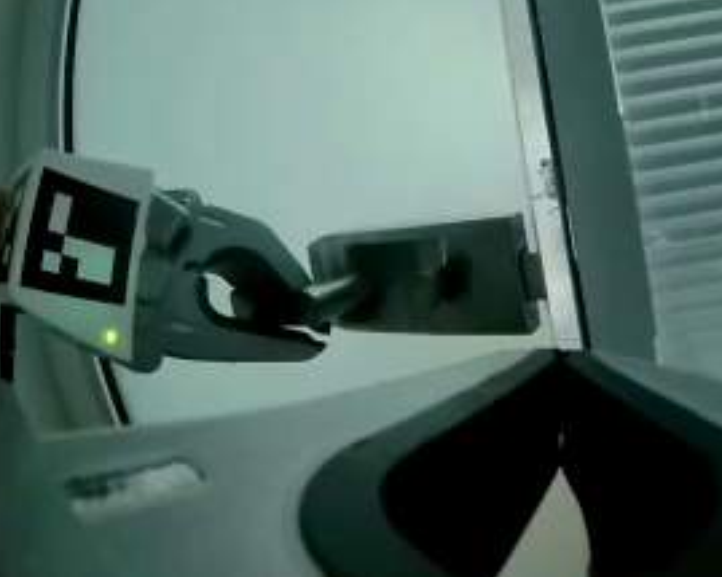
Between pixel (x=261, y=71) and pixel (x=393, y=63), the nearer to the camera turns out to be pixel (x=393, y=63).
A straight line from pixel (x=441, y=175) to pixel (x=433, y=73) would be 9.4 cm long.
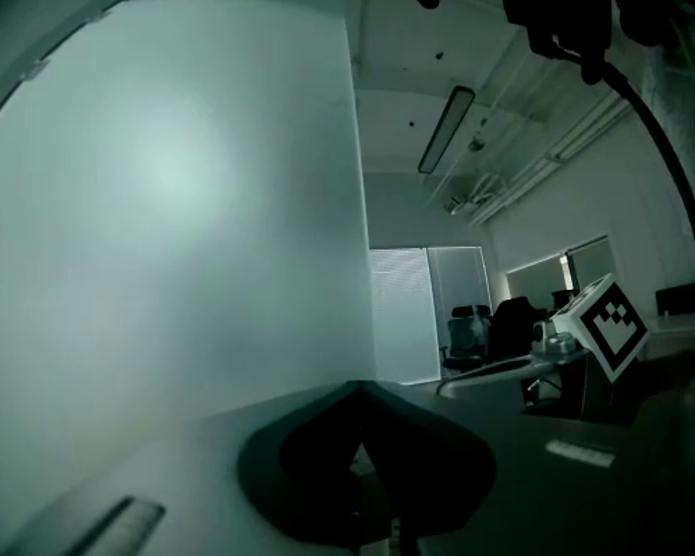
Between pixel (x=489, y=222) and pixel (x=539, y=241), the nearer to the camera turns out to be pixel (x=539, y=241).
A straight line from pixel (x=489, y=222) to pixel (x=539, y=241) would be 109.0 cm long.
